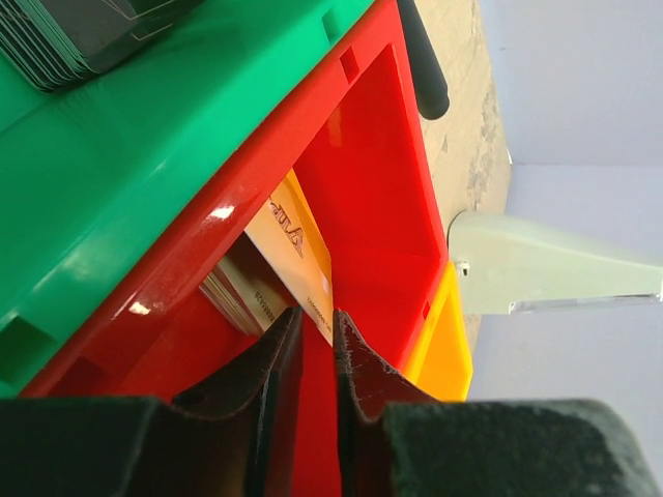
Relative to where the hand is now, is the yellow bin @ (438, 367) left or right?
Right
How far does the hand have to reach forward to get level with the yellow bin?
~0.040 meters
